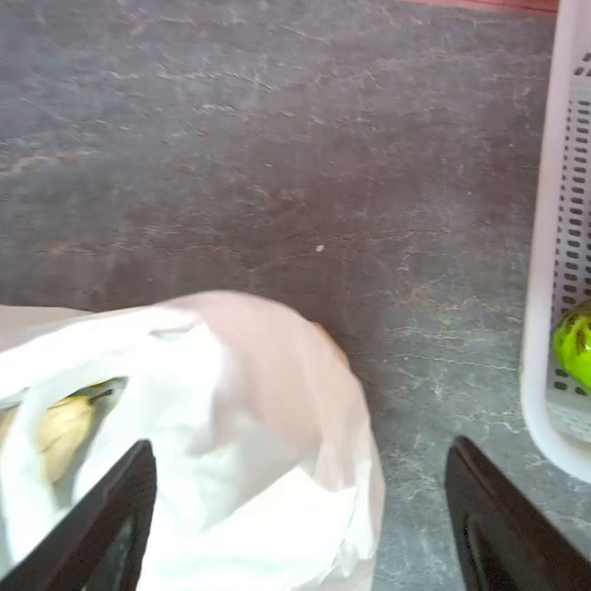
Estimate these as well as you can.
Which vertical edge of the frame is the closest one to the white perforated basket near column 544, row 326, right or left? -> right
Which side edge, left or right, could the white perforated basket near column 544, row 326 reach only after the longer sideways trip? -> left
